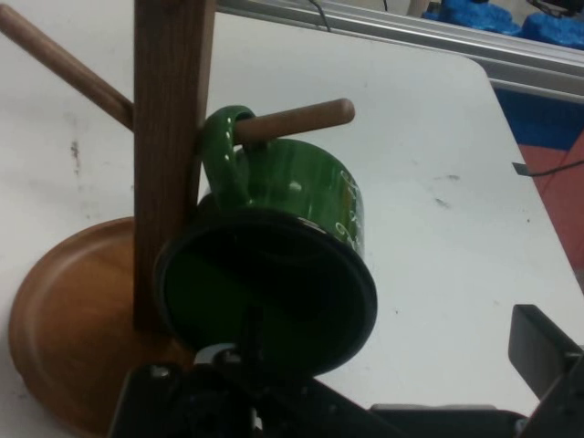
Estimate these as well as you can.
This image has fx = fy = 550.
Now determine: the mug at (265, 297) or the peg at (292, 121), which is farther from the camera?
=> mug
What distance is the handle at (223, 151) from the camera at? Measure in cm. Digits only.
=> 20.5
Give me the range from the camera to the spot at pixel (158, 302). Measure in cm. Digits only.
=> 23.3
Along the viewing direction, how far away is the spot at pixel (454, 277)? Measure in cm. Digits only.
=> 39.0
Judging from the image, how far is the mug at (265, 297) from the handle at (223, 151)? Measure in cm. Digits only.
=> 8.7
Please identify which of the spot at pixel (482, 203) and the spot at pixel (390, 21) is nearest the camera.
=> spot at pixel (482, 203)
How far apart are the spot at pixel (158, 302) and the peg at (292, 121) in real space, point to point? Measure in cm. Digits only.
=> 9.5
